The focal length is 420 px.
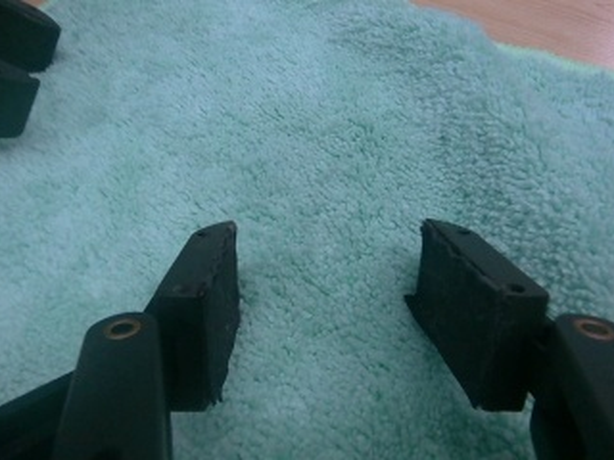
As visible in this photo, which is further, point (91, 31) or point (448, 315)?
point (91, 31)

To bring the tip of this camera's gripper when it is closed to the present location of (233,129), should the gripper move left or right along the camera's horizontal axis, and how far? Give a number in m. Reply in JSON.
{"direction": "left", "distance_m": 0.029}

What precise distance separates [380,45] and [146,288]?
0.373 ft

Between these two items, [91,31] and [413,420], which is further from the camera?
[91,31]

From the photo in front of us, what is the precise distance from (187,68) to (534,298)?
145 millimetres

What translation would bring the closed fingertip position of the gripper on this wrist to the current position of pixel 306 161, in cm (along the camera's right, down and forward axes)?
(-0.5, -2.6, 0.7)

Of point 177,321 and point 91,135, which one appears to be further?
point 91,135

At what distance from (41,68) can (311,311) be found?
0.15 m

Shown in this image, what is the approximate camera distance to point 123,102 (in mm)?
149

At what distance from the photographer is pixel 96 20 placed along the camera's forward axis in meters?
0.18

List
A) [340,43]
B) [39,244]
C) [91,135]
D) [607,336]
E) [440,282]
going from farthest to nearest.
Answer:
[340,43] → [91,135] → [39,244] → [440,282] → [607,336]

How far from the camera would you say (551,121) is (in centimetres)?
11.7

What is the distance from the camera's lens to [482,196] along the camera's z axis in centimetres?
10.4

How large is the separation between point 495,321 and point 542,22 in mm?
157

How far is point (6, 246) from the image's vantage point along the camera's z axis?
0.348ft

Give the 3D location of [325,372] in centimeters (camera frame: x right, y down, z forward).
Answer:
(0.4, 2.9, 8.5)

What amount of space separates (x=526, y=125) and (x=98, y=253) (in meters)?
0.12

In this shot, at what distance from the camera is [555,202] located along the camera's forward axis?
96 mm

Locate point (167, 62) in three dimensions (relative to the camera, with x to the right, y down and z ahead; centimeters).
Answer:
(-5.5, -6.6, 16.3)

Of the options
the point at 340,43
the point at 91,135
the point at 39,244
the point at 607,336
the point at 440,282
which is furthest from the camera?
the point at 340,43

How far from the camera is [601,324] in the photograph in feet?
0.21

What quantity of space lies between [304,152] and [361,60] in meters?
0.05

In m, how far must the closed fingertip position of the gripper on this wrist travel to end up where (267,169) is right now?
0.03

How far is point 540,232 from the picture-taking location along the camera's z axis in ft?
0.31

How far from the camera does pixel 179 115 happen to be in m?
0.14

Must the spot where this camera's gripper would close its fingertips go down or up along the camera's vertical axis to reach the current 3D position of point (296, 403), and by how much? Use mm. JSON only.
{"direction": "down", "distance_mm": 28}

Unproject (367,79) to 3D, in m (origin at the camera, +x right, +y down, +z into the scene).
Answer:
(0.021, -0.051, 0.143)
